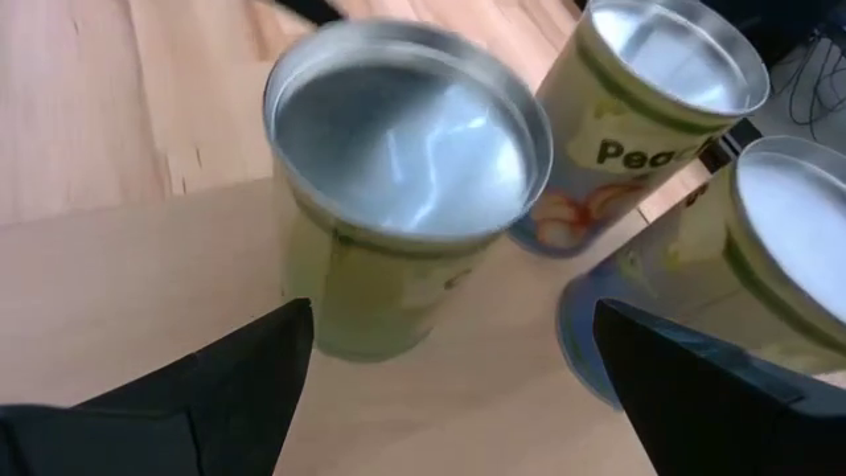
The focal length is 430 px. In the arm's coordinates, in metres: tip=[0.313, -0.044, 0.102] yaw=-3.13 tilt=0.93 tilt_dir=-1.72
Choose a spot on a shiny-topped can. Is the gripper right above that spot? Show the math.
Shiny-topped can: pixel (732, 266)
Where the gripper would land: (411, 378)
Gap right in the image ~ 0.070 m
Gap up in the image ~ 0.012 m
Image right, in the arm's axes = (cos(yaw), sin(yaw)) = (cos(-3.13), sin(-3.13)) = (-1.000, -0.012)
Image up, in the arm's axes = (-sin(yaw), cos(yaw)) = (0.012, -1.000)
Move = gap right * image right + gap up * image up = 0.070 * (-1.000, -0.012) + 0.012 * (0.012, -1.000) = (-0.070, -0.013) m
Target = tip + move = (0.313, -0.044) + (-0.070, -0.013) = (0.243, -0.057) m
Distance to move = sqrt((-0.070)**2 + (-0.013)**2) = 0.071 m
Lined up (within 0.02 m)? 0.071 >= 0.02, so no
